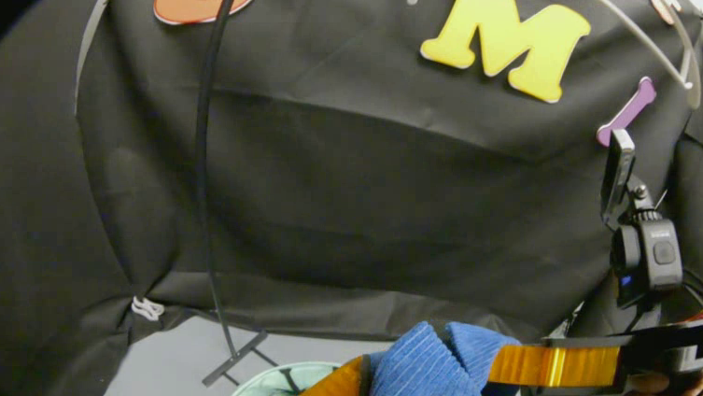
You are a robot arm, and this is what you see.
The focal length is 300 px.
### How far does the point at (x=271, y=136) lie from the point of view of this shot?
Options: 292mm | 562mm | 2077mm | 1081mm
562mm

### Guess how far the blue ribbed garment at pixel (x=423, y=374) is from the lens.
Options: 88mm | 163mm | 304mm
88mm

### Is the point at (x=498, y=256) further away from the camera than the point at (x=429, y=374)?
Options: No | Yes
Yes

### Where along the depth axis is the point at (x=546, y=113), counting from the camera?
Options: 1024mm | 519mm
519mm

### Judging from the image, how far is the blue ribbed garment at pixel (x=423, y=374) from the point at (x=507, y=30)?
Options: 1160mm | 624mm
624mm

